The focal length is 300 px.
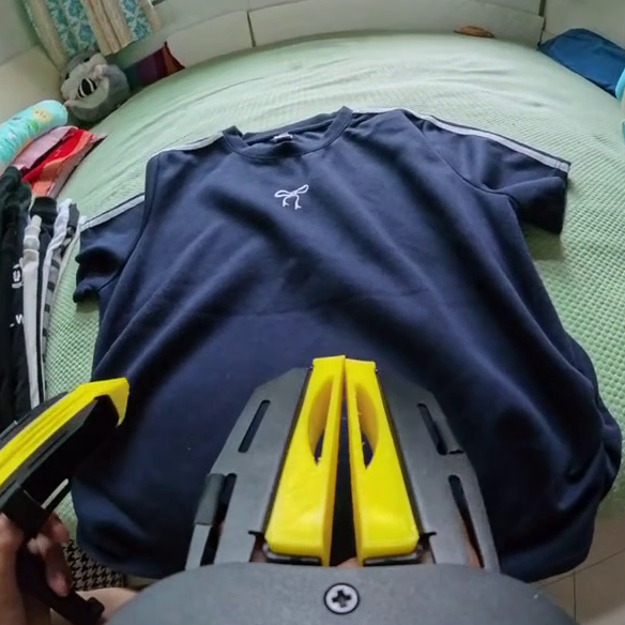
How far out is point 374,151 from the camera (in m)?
0.370

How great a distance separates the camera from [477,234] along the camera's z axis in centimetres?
24.2

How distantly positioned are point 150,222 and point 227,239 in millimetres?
139

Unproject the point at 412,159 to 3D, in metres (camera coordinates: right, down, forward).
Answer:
(0.110, -0.183, 0.321)

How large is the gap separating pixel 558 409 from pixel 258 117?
64.9 centimetres

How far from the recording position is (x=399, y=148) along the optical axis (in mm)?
341

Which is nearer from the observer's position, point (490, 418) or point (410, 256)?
point (490, 418)

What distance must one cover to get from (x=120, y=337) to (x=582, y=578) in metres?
1.079

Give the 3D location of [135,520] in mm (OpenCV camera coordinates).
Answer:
(-179, 185, 215)

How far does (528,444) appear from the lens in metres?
0.158

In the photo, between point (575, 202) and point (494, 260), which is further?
point (575, 202)

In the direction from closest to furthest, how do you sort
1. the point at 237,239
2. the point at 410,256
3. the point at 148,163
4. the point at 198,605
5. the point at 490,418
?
1. the point at 198,605
2. the point at 490,418
3. the point at 410,256
4. the point at 237,239
5. the point at 148,163

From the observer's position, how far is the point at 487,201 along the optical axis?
257 millimetres

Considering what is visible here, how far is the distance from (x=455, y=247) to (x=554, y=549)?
274 mm

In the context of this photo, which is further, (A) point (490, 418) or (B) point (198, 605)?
(A) point (490, 418)

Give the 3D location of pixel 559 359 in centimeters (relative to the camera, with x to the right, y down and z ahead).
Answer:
(17.7, 2.6, 16.7)

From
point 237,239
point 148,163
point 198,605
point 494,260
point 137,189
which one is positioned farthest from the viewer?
point 137,189

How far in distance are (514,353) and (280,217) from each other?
275mm

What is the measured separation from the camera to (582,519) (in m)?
0.125

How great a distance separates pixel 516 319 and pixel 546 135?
419mm

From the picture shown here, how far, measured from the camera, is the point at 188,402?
251 millimetres

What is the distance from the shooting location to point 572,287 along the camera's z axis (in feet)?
0.735

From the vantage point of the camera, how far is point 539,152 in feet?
1.012
